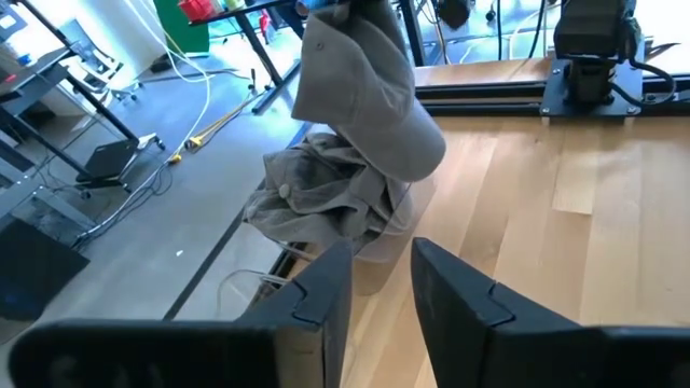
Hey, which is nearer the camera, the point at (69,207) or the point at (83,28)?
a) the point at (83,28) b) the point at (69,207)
b)

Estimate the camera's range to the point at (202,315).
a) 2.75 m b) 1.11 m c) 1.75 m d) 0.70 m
c)

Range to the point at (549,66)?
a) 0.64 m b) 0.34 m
a)

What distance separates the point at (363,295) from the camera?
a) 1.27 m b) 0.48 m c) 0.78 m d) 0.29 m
b)

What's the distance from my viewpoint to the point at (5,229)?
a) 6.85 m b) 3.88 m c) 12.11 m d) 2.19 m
d)

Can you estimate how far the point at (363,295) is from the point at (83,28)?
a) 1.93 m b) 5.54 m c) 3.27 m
b)

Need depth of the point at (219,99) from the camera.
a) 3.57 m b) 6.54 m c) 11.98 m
a)

